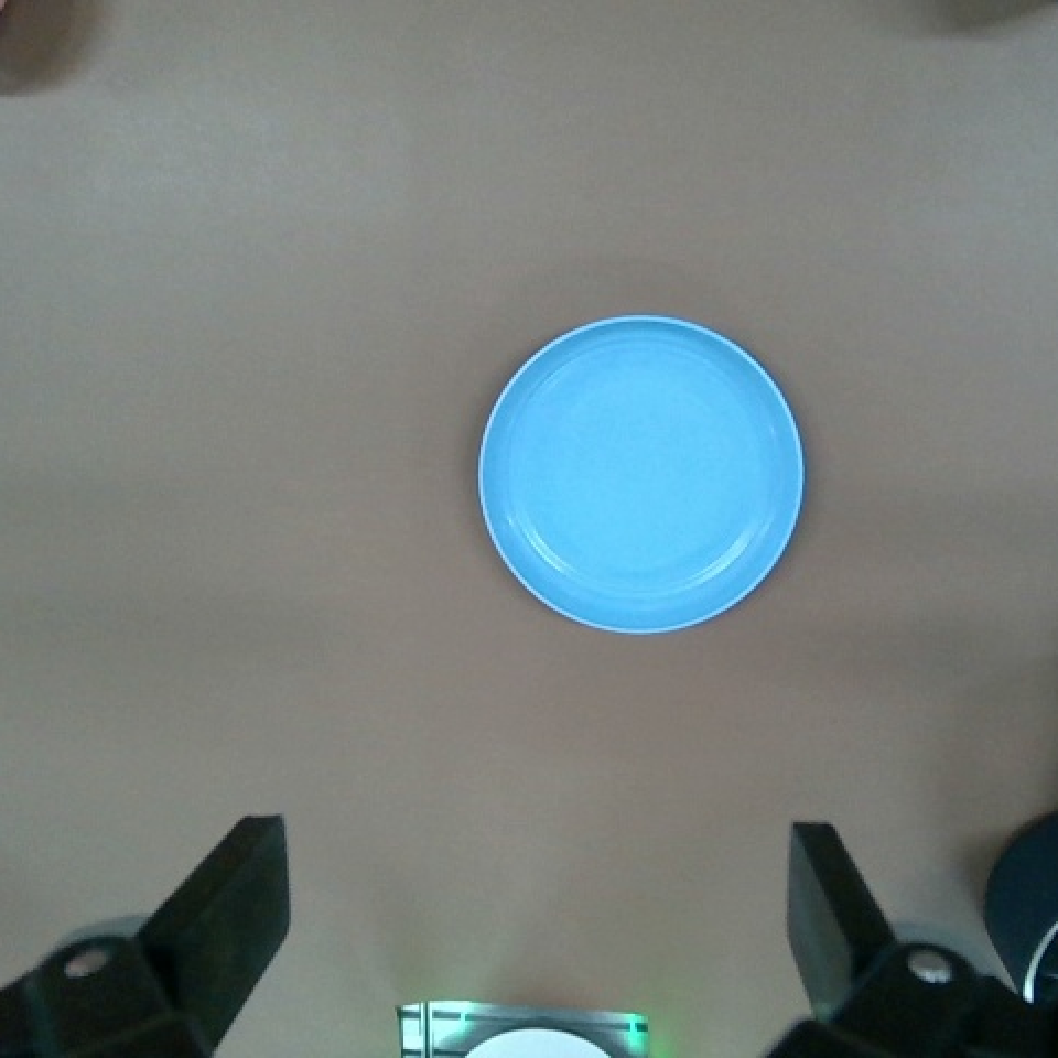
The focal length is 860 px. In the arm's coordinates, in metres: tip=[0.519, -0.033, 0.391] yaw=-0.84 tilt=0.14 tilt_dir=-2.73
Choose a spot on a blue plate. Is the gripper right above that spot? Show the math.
Blue plate: pixel (638, 452)
Spot straight below the gripper: (606, 476)
Error right in the picture ≈ 0.020 m
Error up in the picture ≈ 0.015 m
Picture right, in the arm's axes = (cos(yaw), sin(yaw)) = (cos(-0.84), sin(-0.84)) = (0.667, -0.745)
Picture up, in the arm's axes = (-sin(yaw), cos(yaw)) = (0.745, 0.667)
Move = error right * picture right + error up * picture up = 0.020 * (0.667, -0.745) + 0.015 * (0.745, 0.667) = (0.025, -0.005) m
New position = tip + move = (0.519, -0.033) + (0.025, -0.005) = (0.544, -0.038) m
Length of the move = sqrt(0.025^2 + (-0.005)^2) = 0.025 m
Lined up (within 0.02 m)? 0.025 >= 0.02, so no
